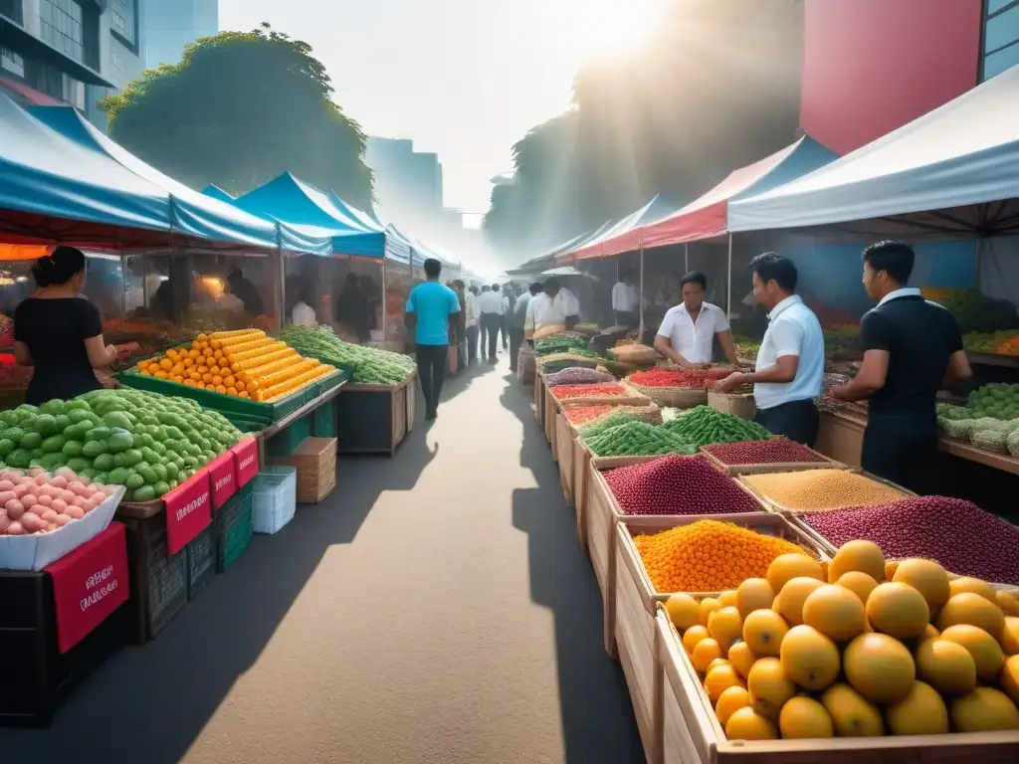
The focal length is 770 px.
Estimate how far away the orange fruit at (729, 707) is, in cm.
191.4
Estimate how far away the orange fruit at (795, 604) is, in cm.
206.1
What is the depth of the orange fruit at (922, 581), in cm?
204.9
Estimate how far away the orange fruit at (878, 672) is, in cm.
179.9
